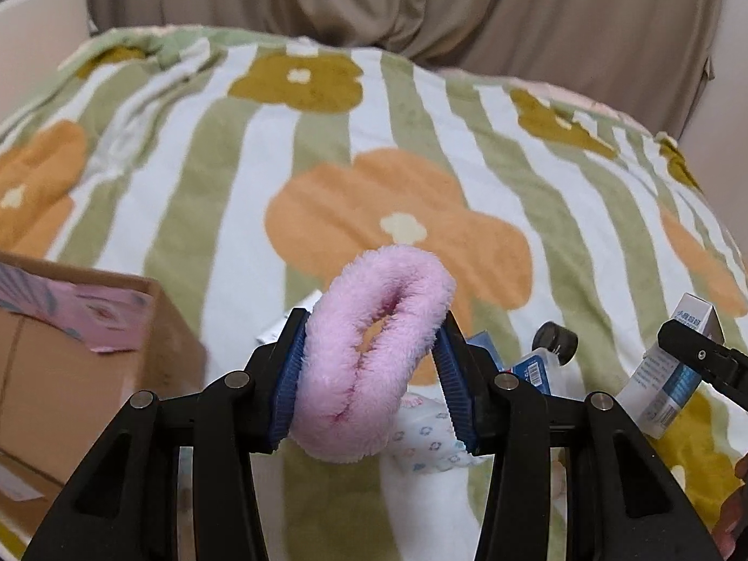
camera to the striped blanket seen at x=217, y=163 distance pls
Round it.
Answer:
37 centimeters
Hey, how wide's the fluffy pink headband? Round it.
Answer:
4 centimeters
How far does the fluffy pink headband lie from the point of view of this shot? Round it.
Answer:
9 centimeters
